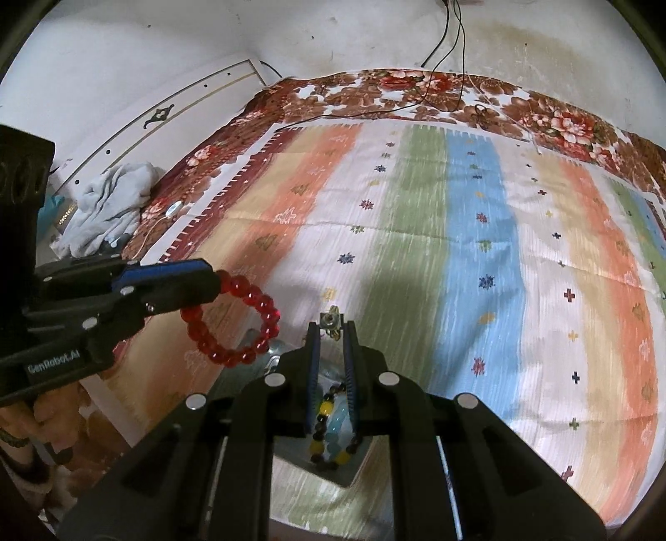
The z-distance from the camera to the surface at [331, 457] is 19 cm.
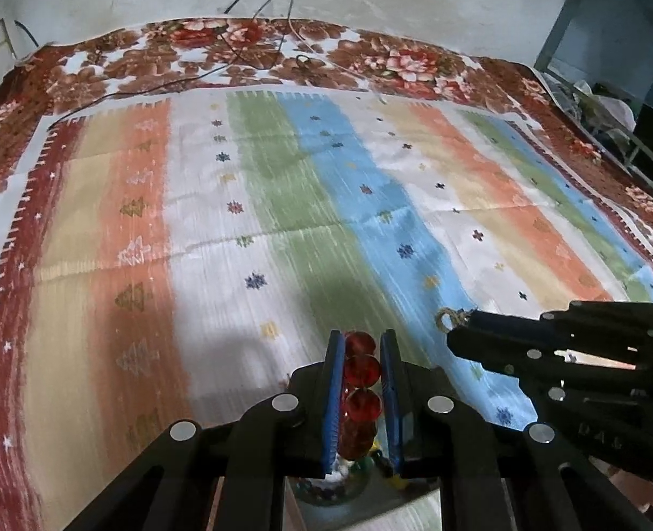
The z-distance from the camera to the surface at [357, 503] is 21 cm.
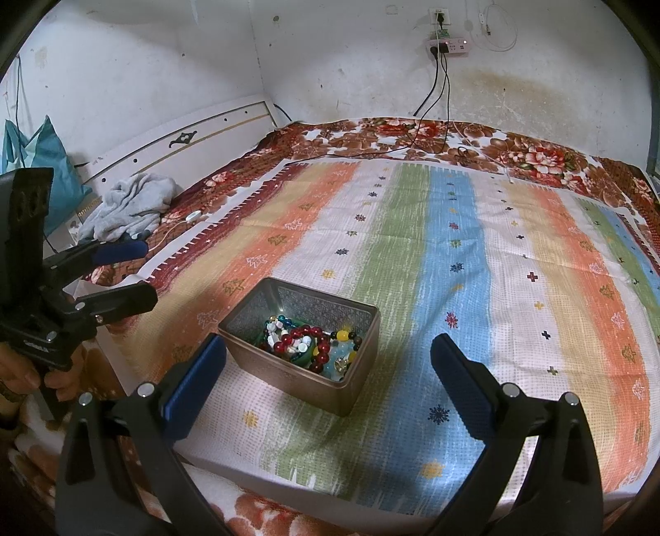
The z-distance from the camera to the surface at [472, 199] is 52 cm.
